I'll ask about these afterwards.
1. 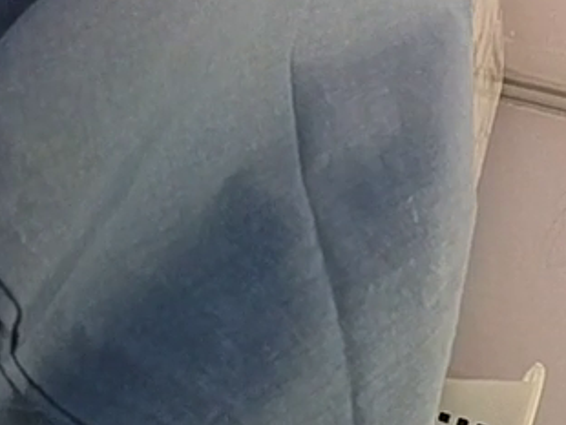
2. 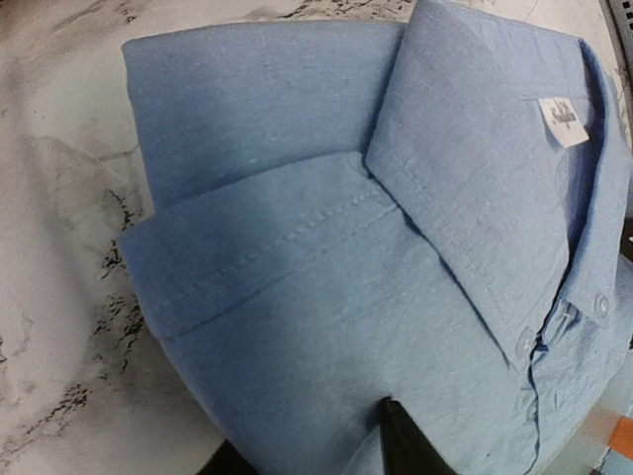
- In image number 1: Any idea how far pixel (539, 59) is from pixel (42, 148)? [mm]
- 686 mm
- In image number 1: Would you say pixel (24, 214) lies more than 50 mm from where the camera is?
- Yes
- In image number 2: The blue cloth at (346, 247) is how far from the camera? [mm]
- 80 mm
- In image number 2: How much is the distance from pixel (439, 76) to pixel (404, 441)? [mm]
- 94 mm
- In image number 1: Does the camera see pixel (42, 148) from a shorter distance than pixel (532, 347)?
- Yes
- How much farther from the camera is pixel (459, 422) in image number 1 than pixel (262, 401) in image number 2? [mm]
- 316 mm
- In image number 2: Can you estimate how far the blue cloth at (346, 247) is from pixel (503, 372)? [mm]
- 95 mm
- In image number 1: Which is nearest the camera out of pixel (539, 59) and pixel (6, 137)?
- Pixel (6, 137)
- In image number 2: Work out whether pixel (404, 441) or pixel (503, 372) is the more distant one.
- Pixel (503, 372)
